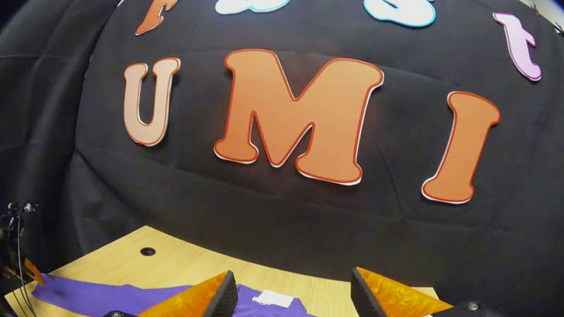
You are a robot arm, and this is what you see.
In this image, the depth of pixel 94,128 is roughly 663 millimeters.
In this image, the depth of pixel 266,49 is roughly 470 millimeters.
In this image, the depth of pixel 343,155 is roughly 482 millimeters.
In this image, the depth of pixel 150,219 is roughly 727 millimeters.
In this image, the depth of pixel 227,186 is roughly 589 millimeters.
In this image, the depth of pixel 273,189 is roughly 556 millimeters.
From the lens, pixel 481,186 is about 409 millimeters away.
